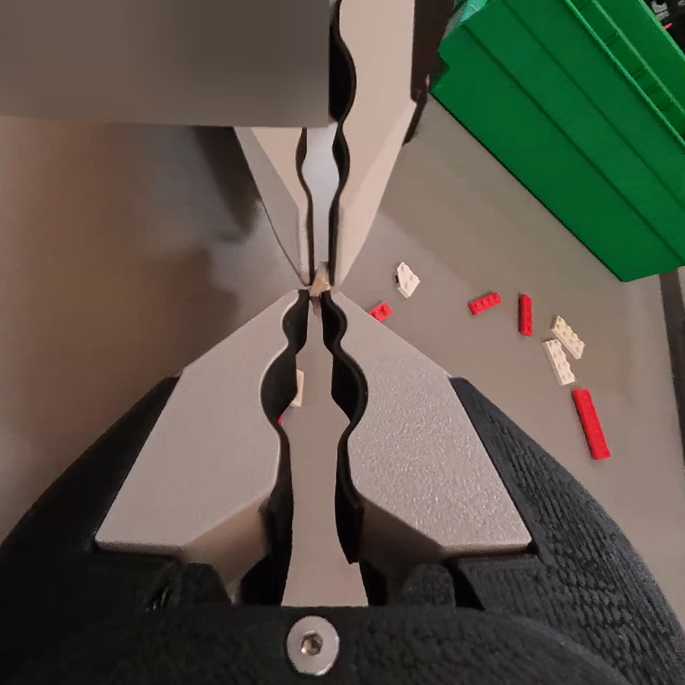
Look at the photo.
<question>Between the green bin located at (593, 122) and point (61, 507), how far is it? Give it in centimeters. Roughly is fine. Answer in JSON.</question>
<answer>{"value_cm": 39}</answer>
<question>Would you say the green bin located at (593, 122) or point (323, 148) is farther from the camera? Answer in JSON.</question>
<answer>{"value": "green bin located at (593, 122)"}</answer>
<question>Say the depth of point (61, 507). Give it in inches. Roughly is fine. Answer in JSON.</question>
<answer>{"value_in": 3}</answer>
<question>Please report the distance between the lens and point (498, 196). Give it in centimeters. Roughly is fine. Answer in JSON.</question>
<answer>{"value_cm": 37}</answer>
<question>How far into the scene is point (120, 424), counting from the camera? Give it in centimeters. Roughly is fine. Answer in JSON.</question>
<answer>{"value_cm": 8}</answer>
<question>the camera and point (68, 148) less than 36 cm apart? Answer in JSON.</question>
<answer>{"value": true}</answer>
